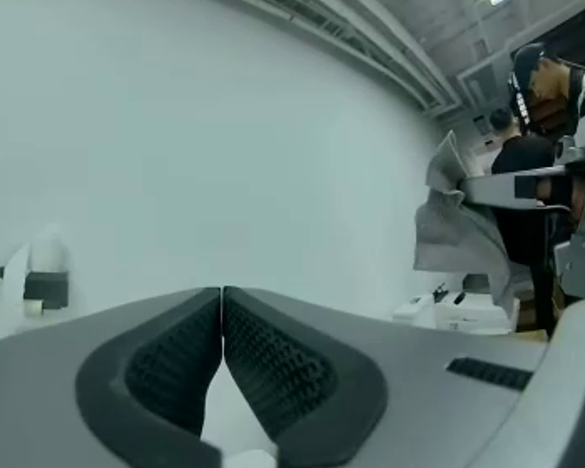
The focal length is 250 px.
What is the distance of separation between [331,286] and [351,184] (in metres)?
0.605

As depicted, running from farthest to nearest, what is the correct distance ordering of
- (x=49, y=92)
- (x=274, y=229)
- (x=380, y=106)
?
(x=380, y=106) > (x=274, y=229) > (x=49, y=92)

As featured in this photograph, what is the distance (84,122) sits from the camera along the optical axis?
0.576 metres

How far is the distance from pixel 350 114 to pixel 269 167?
953 millimetres

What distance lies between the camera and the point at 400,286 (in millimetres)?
1719

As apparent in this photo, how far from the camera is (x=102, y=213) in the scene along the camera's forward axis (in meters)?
0.622

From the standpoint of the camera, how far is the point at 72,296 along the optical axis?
1.819 feet

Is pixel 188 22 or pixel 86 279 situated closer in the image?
pixel 86 279

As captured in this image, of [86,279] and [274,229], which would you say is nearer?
[86,279]

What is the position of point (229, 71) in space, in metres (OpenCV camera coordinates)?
(-0.275, -0.781, 1.020)

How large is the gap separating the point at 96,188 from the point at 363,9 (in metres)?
2.118

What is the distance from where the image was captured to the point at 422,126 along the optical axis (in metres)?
2.831

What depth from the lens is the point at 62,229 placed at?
53.8cm

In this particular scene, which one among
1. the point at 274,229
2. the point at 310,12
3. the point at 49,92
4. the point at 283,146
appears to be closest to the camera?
the point at 49,92

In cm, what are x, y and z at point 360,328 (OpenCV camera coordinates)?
(2.2, 3.1, 8.6)

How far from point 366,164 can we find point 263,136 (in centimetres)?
85.6

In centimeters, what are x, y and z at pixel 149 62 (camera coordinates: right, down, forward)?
(-55.4, -67.7, 74.0)

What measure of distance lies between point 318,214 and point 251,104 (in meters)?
0.626

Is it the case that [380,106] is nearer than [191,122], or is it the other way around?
[191,122]

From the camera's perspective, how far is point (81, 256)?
0.575 m

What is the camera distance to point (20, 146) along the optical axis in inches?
17.26

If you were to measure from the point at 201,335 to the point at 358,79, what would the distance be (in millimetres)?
2364

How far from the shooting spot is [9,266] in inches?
15.91
